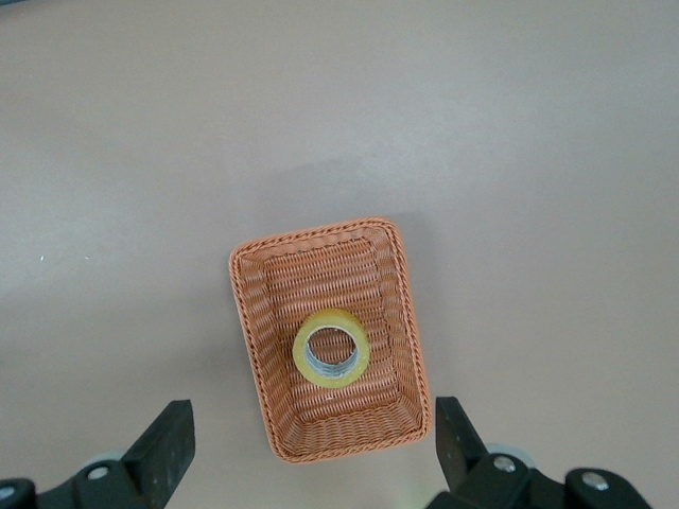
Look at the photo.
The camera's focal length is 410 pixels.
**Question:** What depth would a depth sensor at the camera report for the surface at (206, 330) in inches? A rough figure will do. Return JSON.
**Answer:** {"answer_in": 25}

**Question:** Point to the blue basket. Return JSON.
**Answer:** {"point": null}

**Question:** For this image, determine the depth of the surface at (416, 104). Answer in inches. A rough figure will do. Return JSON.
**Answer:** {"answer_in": 23}

